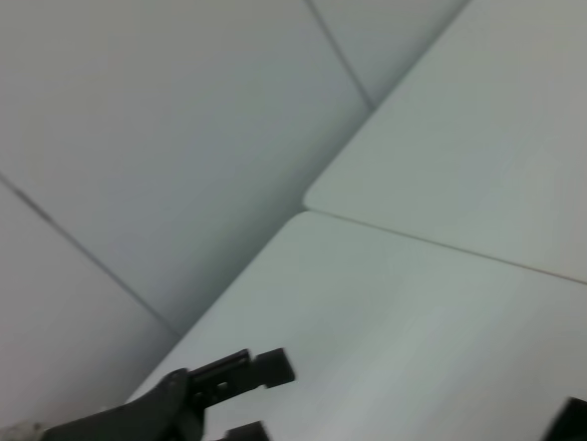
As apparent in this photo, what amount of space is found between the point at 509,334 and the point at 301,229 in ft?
0.994

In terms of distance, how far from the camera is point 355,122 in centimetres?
81.4

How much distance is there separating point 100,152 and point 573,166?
1.533ft

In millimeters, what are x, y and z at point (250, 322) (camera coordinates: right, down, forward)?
(-45, 108, 634)

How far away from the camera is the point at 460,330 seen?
47.7 centimetres

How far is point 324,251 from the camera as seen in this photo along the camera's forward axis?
0.648 m

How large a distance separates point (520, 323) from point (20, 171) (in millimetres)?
488

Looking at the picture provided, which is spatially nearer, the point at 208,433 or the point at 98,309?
the point at 208,433

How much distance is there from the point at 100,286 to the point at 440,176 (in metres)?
0.393

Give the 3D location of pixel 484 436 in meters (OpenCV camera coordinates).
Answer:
(0.129, 0.145, 0.406)

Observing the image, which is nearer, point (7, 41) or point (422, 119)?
point (7, 41)

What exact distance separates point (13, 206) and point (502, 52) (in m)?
0.573

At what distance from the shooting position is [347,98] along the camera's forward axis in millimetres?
799

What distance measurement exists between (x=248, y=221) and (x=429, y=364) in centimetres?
35.4

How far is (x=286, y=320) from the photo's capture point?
1.976ft

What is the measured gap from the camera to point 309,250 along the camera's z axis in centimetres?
66.5

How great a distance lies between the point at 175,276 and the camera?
2.400 feet

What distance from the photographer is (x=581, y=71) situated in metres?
0.618

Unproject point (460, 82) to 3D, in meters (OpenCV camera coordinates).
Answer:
(0.202, -0.167, 0.732)

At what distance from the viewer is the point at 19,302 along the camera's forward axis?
2.114ft
